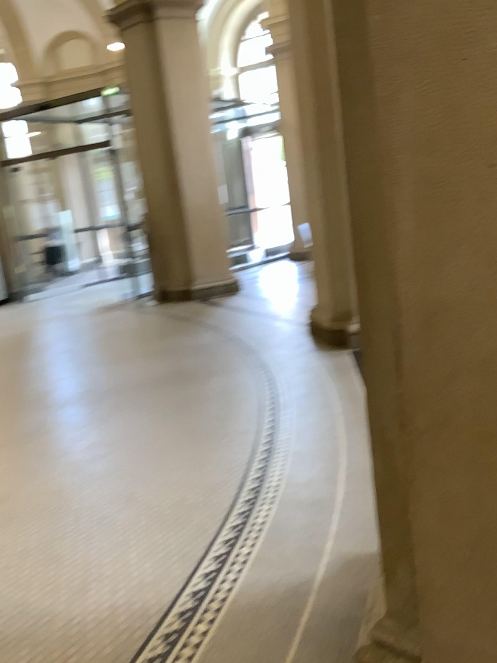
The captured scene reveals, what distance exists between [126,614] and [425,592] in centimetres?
136

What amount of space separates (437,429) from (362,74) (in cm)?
75

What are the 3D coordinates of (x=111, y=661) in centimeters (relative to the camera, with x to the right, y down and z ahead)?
(-45, 108, 221)

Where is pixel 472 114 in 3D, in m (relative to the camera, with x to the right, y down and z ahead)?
(0.40, -0.39, 1.19)

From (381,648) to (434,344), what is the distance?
937 mm

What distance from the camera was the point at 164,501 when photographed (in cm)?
337

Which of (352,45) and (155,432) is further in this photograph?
(155,432)

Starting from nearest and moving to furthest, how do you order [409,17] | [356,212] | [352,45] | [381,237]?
[409,17] < [381,237] < [352,45] < [356,212]

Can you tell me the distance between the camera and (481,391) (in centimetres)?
130

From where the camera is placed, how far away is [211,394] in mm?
4983

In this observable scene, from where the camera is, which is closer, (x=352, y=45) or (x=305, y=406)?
(x=352, y=45)

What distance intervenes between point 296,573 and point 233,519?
57cm

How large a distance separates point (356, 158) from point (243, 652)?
5.19 ft

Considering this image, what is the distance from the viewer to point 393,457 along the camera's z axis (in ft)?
5.06

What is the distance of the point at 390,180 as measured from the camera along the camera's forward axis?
1.29 metres

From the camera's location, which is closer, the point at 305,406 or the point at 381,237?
the point at 381,237

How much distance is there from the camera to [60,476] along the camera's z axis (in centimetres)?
386

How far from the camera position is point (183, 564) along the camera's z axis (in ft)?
9.03

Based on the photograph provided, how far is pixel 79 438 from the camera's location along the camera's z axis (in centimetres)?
444

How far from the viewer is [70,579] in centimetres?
273

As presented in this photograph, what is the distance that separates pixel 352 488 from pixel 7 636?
1.59m

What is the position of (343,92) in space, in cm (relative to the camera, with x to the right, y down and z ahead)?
(22, -55, 154)

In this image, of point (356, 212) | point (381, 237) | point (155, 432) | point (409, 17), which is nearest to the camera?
point (409, 17)
